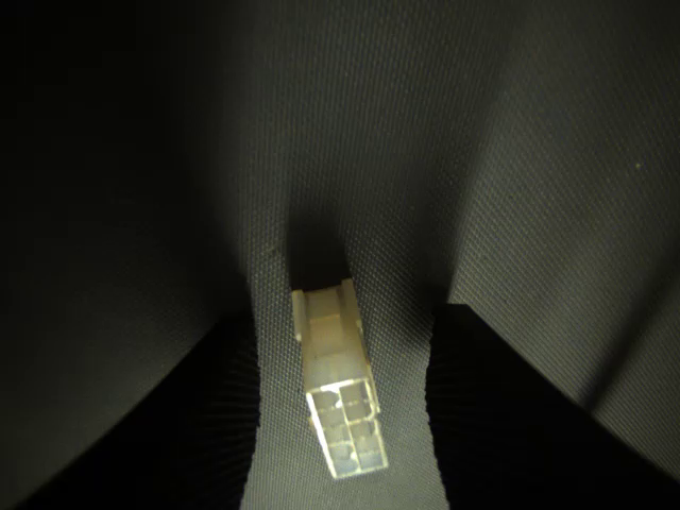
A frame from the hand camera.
Prompt: What is the Euclidean distance between the spot at pixel 99,225 and the white terminal seen at 335,381?
Response: 4.9 cm

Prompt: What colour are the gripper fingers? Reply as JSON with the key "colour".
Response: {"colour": "black"}

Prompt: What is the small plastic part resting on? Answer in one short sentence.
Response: It is resting on a woven fabric surface.

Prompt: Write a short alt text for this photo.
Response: Small plastic connector between two gripper fingers

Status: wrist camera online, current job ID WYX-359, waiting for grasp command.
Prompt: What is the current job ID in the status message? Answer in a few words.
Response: WYX-359

Prompt: how much farther is the spot at pixel 303,431 compared to the spot at pixel 99,225
Response: 3.7 cm

